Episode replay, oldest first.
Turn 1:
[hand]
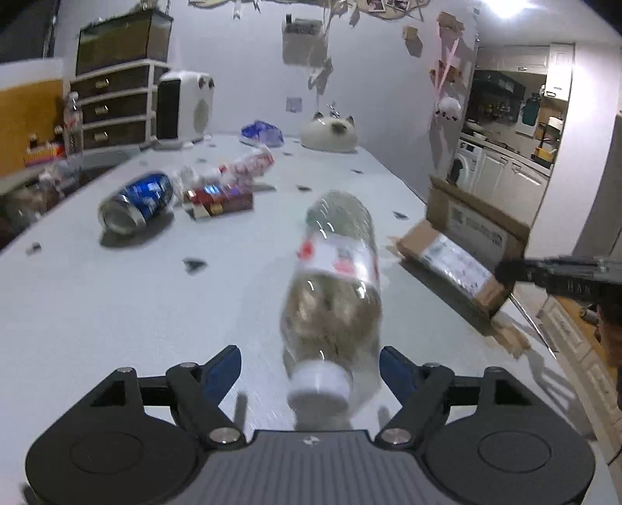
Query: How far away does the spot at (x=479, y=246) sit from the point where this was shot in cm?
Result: 25.1 cm
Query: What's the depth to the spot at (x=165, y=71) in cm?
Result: 70.2 cm
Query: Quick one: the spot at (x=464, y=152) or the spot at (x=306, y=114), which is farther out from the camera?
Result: the spot at (x=464, y=152)
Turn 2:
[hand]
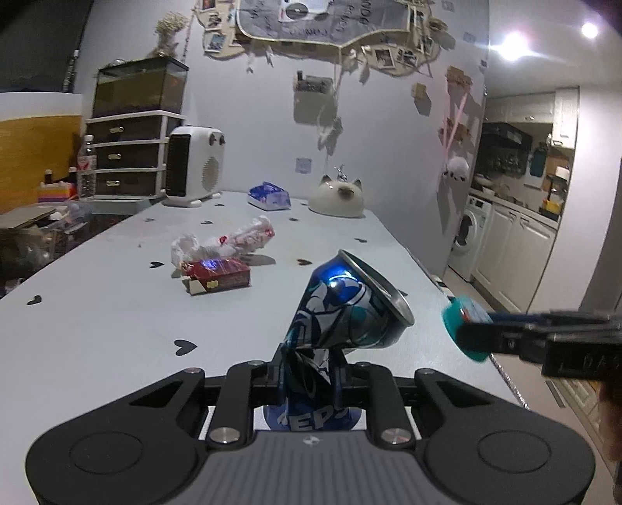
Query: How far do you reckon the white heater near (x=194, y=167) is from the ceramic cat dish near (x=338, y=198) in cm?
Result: 42.5 cm
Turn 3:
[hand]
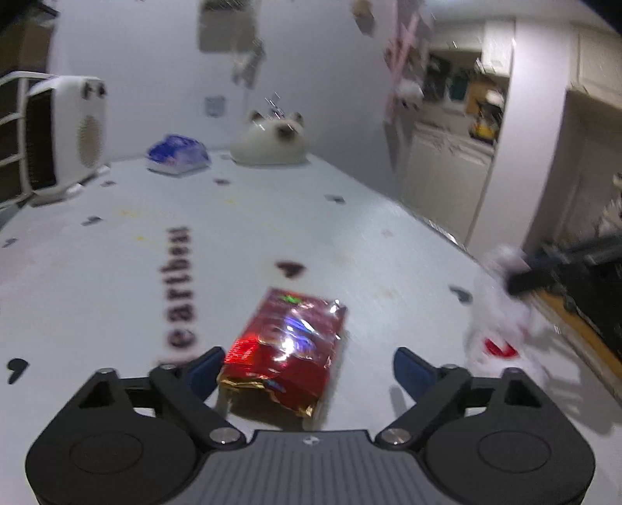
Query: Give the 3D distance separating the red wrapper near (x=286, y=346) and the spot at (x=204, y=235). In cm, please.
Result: 20.7 cm
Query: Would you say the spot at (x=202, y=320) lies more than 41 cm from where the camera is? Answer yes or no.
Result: no
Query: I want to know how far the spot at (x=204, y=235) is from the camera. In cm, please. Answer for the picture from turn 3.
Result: 29.8 cm
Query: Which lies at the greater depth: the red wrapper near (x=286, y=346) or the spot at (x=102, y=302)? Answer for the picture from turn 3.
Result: the spot at (x=102, y=302)
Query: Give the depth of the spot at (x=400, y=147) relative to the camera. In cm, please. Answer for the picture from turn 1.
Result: 99.1 cm
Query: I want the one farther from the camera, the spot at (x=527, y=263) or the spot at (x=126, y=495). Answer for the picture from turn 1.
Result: the spot at (x=527, y=263)
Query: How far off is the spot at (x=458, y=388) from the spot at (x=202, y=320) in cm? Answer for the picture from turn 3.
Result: 16.9 cm
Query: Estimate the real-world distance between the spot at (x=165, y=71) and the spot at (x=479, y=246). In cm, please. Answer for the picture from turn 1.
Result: 105.9 cm
